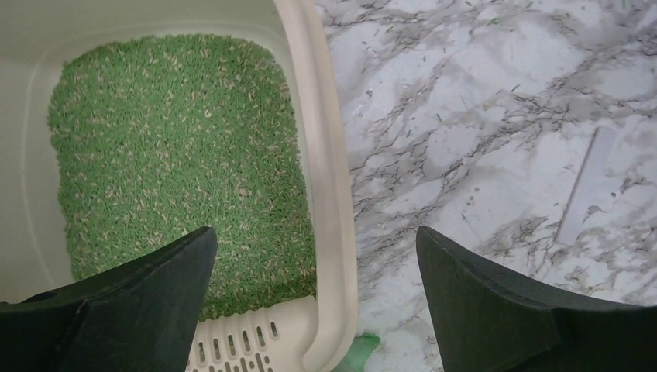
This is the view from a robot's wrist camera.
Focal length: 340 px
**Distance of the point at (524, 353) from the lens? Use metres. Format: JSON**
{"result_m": 0.067}

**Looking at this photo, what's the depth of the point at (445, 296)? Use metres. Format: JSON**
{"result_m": 0.112}

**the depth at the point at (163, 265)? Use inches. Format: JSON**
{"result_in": 3.9}

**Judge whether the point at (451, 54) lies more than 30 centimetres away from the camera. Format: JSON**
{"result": true}

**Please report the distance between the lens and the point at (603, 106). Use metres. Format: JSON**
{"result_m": 0.406}

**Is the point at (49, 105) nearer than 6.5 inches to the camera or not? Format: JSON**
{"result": false}

